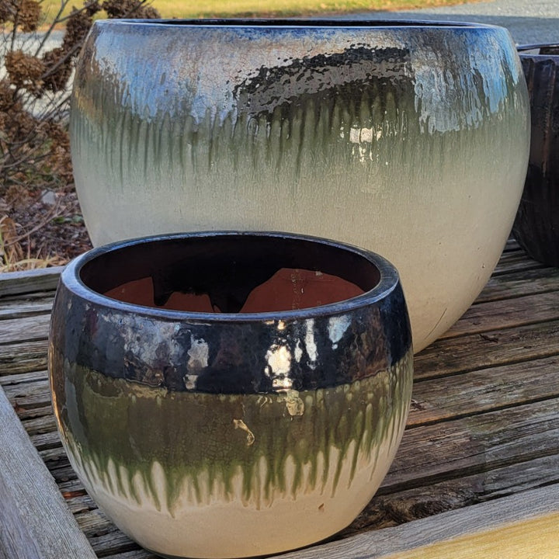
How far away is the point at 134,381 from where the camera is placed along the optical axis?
2.50 feet

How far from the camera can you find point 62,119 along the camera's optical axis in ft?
10.8

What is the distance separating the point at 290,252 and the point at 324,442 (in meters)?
0.30

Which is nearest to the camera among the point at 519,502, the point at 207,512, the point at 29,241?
the point at 207,512

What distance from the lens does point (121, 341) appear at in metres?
0.77

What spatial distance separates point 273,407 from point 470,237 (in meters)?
0.56

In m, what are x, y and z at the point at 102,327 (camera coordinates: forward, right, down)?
(0.78, -0.16, 0.04)

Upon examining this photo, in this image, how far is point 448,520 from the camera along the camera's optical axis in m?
0.94

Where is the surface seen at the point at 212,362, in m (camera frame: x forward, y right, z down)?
(0.75, -0.06, 0.07)

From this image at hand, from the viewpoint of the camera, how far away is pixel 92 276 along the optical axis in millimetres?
944

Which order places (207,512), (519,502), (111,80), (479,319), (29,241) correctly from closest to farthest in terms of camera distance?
(207,512)
(519,502)
(111,80)
(479,319)
(29,241)

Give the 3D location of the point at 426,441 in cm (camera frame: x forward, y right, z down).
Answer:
(116, 19, 21)

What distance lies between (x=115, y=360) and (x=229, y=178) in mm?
390

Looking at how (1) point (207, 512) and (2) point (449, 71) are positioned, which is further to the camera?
(2) point (449, 71)

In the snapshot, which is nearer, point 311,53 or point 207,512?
point 207,512

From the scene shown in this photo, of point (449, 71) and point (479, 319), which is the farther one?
point (479, 319)

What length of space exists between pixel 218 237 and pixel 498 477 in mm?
449

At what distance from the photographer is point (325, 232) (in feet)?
3.68

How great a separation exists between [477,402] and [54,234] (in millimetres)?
2123

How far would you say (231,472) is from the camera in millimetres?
772

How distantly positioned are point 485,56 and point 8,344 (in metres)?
0.88

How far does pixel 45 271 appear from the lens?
1.71 m

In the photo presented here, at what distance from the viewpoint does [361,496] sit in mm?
878
